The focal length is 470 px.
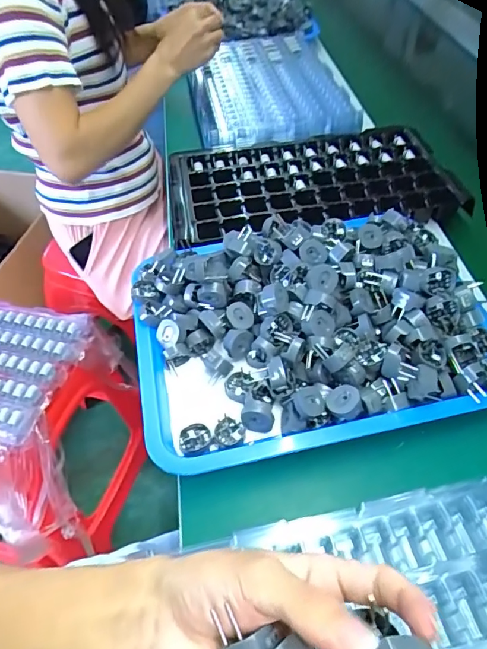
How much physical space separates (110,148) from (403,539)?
631 millimetres

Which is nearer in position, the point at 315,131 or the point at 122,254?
the point at 315,131

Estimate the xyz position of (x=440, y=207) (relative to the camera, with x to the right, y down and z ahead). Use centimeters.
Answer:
(23.5, -13.9, 55.7)

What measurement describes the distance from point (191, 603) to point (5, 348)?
0.660 metres

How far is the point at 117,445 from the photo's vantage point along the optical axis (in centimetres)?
123.9

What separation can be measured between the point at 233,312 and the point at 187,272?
0.067 meters

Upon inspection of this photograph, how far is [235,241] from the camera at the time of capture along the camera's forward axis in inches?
18.73

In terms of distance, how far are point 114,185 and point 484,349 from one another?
0.635 metres

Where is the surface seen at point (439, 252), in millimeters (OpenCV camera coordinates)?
(189, -69, 449)

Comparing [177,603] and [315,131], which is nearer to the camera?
[177,603]

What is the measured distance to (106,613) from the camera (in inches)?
9.36

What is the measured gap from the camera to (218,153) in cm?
65.1

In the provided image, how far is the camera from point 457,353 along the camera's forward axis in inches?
16.10

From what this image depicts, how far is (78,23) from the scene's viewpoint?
622 millimetres

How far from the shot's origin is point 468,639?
0.274 metres

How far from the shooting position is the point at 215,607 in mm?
210

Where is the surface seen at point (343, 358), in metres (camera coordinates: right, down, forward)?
(0.083, 0.028, 0.388)

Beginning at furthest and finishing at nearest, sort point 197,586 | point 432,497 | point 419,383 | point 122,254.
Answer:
1. point 122,254
2. point 419,383
3. point 432,497
4. point 197,586

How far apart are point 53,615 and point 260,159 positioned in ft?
1.844

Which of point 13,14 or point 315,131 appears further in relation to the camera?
point 315,131

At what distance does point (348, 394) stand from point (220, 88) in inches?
22.33

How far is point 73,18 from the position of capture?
0.605m

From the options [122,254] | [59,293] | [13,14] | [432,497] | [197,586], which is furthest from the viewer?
[59,293]
